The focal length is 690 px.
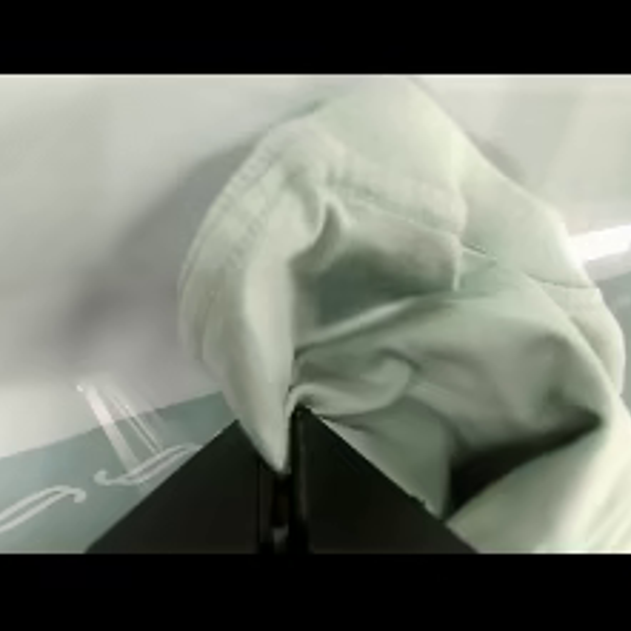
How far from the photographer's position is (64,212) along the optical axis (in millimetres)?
132

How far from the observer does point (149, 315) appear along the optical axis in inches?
6.24

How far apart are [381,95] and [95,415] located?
103 mm

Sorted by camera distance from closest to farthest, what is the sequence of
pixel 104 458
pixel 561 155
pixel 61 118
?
pixel 61 118
pixel 104 458
pixel 561 155

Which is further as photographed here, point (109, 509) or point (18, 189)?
point (109, 509)

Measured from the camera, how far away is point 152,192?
0.142 m

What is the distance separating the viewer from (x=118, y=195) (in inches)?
5.41

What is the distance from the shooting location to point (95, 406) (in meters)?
0.162

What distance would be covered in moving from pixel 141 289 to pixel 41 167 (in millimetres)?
37

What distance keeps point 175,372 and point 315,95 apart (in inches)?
2.97

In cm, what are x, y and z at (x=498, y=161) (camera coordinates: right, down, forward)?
(5.6, -4.7, 21.4)

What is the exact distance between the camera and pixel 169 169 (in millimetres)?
142

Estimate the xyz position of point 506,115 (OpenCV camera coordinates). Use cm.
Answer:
(5.6, -5.9, 20.5)

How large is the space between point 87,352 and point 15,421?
0.071ft

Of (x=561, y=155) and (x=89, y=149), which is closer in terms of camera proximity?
(x=89, y=149)

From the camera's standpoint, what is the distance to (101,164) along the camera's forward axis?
13.2 cm

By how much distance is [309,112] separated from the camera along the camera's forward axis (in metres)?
0.158

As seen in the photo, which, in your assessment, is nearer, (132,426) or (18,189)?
(18,189)

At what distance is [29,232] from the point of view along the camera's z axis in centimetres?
12.9

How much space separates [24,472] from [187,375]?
4.5 cm

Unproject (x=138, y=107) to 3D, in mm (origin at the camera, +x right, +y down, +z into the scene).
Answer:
(-34, -40, 131)

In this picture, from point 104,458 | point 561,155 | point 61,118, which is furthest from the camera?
point 561,155
